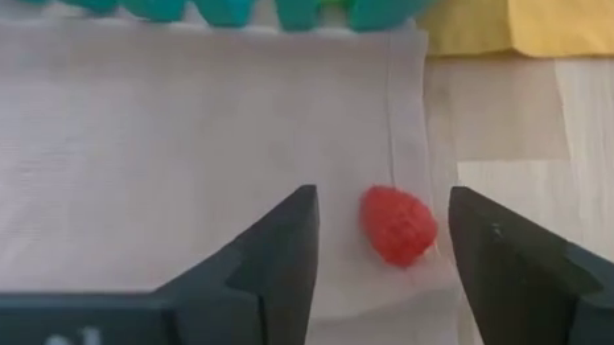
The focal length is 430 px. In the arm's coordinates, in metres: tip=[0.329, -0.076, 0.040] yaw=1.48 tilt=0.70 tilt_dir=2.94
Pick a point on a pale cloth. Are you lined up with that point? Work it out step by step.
Pale cloth: at (114, 143)
Going straight down, the gripper lands at: (353, 238)
Gap right in the image: about -0.087 m
Gap up in the image: about 0.032 m
Image right, in the arm's axes = (cos(yaw), sin(yaw)) = (cos(1.48), sin(1.48)) = (0.091, 0.996)
Image up, in the arm's axes = (-sin(yaw), cos(yaw)) = (-0.996, 0.091)
Move = gap right * image right + gap up * image up = -0.087 * (0.091, 0.996) + 0.032 * (-0.996, 0.091) = (-0.040, -0.084) m
Target = tip + move = (0.329, -0.076) + (-0.040, -0.084) = (0.289, -0.160) m
Length of the move = sqrt((-0.040)^2 + (-0.084)^2) = 0.093 m
Lined up (within 0.02 m)? 0.093 >= 0.02, so no
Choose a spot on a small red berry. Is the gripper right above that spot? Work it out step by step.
Small red berry: at (399, 226)
Going straight down, the gripper lands at: (353, 238)
Gap right in the image: about 0.013 m
Gap up in the image: about 0.002 m
Image right, in the arm's axes = (cos(yaw), sin(yaw)) = (cos(1.48), sin(1.48)) = (0.091, 0.996)
Image up, in the arm's axes = (-sin(yaw), cos(yaw)) = (-0.996, 0.091)
Move = gap right * image right + gap up * image up = 0.013 * (0.091, 0.996) + 0.002 * (-0.996, 0.091) = (-0.001, 0.013) m
Target = tip + move = (0.329, -0.076) + (-0.001, 0.013) = (0.328, -0.063) m
Length of the move = sqrt((-0.001)^2 + 0.013^2) = 0.013 m
Lined up (within 0.02 m)? 0.013 < 0.02, so yes
